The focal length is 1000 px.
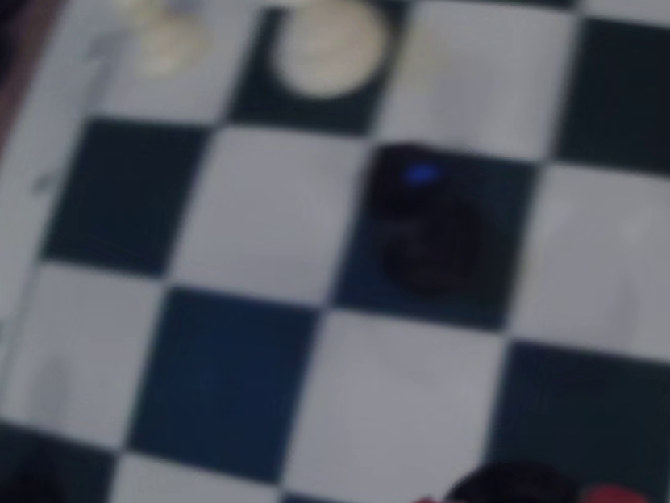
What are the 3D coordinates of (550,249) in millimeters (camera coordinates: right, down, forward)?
(42, -1, 192)

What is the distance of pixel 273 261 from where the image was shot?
8.08 inches

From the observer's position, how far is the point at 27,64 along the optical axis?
24.2 cm

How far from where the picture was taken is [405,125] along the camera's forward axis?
20.8 cm

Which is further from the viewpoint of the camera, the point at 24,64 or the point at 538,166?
the point at 24,64

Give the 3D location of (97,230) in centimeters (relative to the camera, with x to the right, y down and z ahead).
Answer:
(-5.5, -0.5, 21.9)

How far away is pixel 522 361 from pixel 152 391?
0.076 metres

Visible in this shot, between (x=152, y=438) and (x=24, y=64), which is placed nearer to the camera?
(x=152, y=438)

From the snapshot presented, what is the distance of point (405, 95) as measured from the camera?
21.1 cm

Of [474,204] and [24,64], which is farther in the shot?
[24,64]

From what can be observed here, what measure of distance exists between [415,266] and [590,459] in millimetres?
48

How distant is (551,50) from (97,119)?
106 millimetres

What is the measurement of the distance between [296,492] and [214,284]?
4.7 cm

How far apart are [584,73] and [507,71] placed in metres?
0.016

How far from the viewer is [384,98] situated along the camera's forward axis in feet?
0.695

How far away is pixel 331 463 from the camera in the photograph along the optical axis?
0.188m

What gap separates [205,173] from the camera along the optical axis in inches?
8.52

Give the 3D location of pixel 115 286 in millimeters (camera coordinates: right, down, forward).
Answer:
(-49, 7, 213)

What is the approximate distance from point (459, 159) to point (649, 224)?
0.041m

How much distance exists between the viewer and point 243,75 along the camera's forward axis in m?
0.223

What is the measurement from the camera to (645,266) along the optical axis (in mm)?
186
